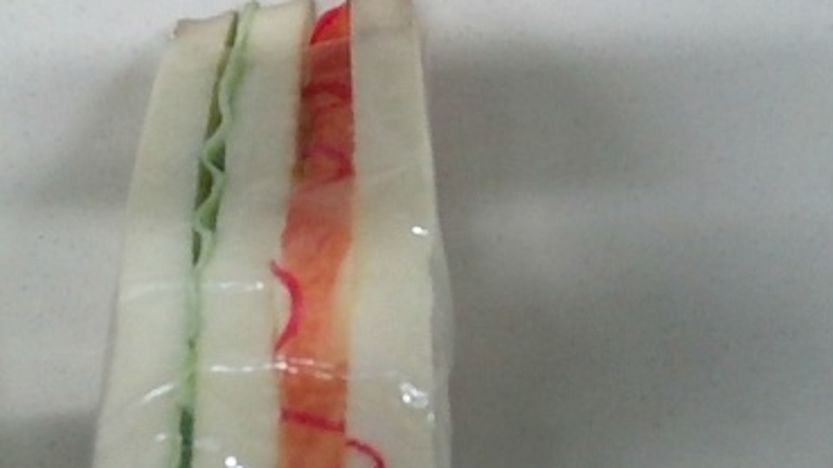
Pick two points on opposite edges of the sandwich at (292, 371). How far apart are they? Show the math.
Physical size: about 4.6 cm
Edges: (106, 369), (446, 373)
Size in the image = sqrt((446 - 106)^2 + (373 - 369)^2) = 340 px
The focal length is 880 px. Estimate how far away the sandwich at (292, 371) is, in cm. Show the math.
Depth = focal length * physical size / size in the image = 880 * 4.6 / 340 = 11.9 cm
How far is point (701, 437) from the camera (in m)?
0.202
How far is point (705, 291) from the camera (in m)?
0.191
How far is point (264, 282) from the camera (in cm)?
11.9
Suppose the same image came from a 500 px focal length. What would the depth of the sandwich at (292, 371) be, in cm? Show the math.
Depth = focal length * physical size / size in the image = 500 * 4.6 / 340 = 6.8 cm
